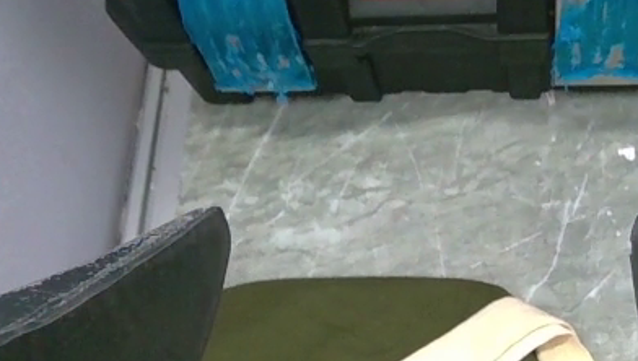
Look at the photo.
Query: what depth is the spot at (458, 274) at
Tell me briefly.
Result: Roughly 45.1 cm from the viewpoint.
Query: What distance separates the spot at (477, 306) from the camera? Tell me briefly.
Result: Looks like 42.7 cm.
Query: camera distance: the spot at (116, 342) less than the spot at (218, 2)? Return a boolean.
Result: true
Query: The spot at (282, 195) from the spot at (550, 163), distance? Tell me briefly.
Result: Looks like 19.1 cm.
